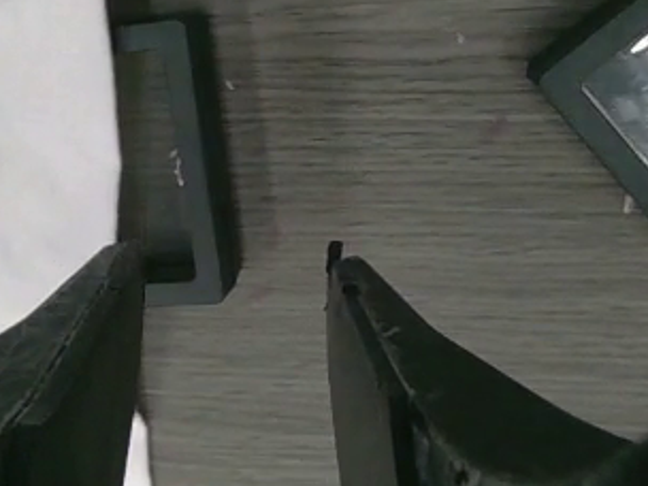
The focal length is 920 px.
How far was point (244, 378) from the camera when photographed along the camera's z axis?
253 mm

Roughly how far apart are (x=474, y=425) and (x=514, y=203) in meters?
0.150

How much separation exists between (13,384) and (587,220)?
0.546 ft

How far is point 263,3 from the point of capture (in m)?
0.219

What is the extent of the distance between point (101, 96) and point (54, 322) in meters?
0.120

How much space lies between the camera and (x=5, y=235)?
0.242m

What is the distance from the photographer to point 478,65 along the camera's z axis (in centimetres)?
21.7

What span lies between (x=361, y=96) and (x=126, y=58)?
59 mm

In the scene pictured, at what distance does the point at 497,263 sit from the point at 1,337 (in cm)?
15.2

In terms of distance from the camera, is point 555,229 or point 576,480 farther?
point 555,229

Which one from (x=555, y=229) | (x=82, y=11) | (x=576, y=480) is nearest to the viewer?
(x=576, y=480)

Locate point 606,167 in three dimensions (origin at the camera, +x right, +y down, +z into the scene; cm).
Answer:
(6.0, -1.7, 20.3)

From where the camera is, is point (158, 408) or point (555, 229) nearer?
point (555, 229)

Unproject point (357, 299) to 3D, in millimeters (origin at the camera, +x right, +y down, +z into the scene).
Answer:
(4, 7, 120)

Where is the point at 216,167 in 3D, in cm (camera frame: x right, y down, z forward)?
(-2.7, -1.9, 22.9)

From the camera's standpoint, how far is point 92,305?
11.4cm

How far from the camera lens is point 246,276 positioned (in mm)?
243

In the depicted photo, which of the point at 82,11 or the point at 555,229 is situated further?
the point at 555,229

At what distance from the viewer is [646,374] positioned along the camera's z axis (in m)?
0.236

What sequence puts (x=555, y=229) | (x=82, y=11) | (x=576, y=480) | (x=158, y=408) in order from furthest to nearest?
(x=158, y=408)
(x=555, y=229)
(x=82, y=11)
(x=576, y=480)

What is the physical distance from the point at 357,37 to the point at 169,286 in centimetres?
7.9

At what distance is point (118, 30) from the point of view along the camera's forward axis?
21.6 cm

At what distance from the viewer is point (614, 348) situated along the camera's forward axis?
235 millimetres
